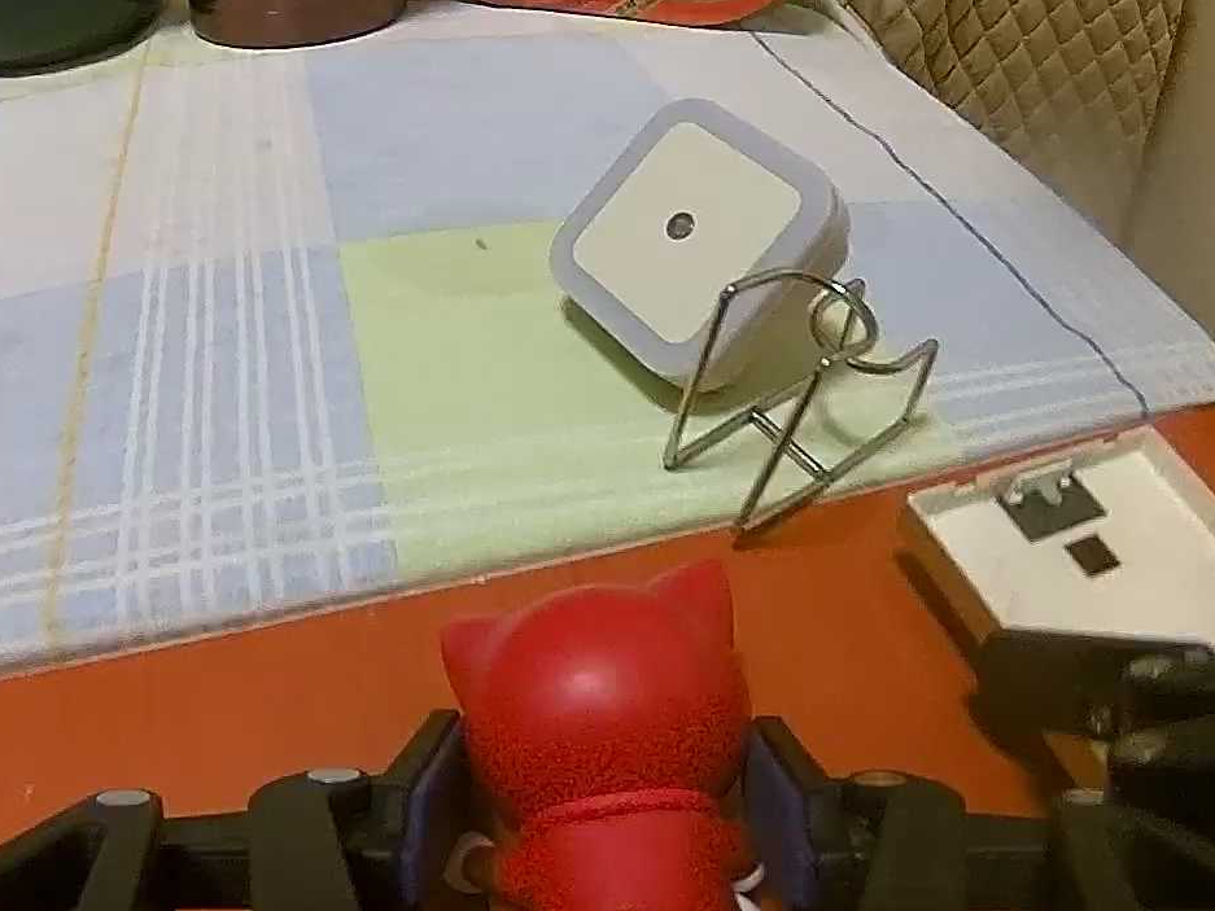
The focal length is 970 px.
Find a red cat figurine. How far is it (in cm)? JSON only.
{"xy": [604, 704], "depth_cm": 13.0}
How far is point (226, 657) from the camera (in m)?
0.180
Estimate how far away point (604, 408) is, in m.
0.241
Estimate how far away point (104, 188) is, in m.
0.297
